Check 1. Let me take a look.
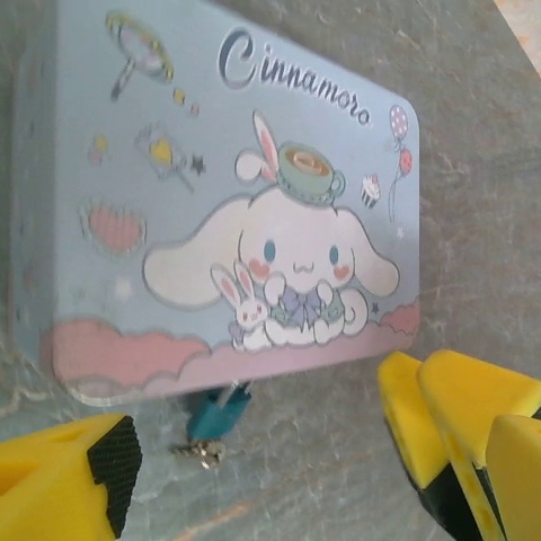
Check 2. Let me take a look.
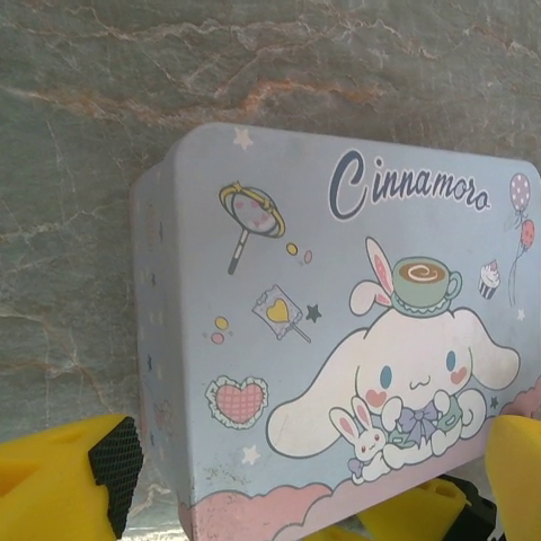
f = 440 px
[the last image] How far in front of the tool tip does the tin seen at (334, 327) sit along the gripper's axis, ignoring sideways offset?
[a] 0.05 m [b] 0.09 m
a
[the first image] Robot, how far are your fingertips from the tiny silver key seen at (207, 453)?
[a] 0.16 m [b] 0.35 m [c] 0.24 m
a
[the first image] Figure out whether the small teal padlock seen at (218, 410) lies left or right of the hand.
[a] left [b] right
a
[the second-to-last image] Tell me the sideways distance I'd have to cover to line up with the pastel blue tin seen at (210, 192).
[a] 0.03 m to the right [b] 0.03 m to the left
b
